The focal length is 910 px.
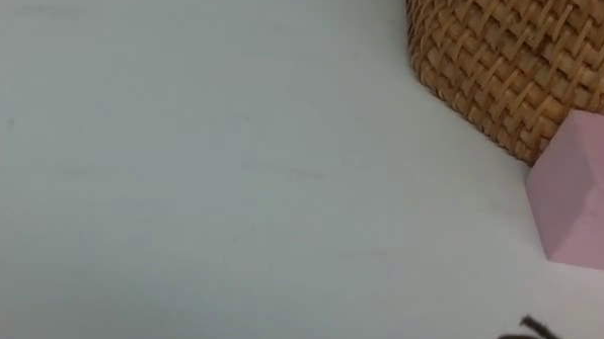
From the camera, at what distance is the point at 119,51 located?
0.309 m

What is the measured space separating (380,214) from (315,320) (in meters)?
0.050

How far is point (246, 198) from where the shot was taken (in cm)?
28.0

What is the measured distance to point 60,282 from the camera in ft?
0.785

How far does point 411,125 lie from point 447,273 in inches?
2.54

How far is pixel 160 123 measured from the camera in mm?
291

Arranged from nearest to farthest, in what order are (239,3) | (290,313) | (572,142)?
(290,313) → (572,142) → (239,3)

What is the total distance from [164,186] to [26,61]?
66mm

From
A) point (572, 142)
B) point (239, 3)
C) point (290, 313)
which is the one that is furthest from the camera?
point (239, 3)

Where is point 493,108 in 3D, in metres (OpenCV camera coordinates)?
(0.066, -0.021, 0.323)

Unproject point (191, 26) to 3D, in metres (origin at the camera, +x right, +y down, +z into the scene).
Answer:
(-0.040, -0.052, 0.329)

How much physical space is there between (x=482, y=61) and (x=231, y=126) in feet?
0.294

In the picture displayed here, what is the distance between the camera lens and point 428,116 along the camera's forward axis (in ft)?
1.088

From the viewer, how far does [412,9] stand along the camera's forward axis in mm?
356

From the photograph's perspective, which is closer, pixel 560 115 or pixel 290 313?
pixel 290 313

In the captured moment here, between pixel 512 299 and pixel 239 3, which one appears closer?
pixel 512 299

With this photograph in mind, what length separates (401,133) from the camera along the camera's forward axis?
32.2cm

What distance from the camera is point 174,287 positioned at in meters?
0.249

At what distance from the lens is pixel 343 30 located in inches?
13.91

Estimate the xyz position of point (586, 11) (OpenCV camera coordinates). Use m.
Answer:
(0.086, -0.048, 0.287)

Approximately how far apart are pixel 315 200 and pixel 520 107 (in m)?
0.080

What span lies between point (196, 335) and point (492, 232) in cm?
10.9
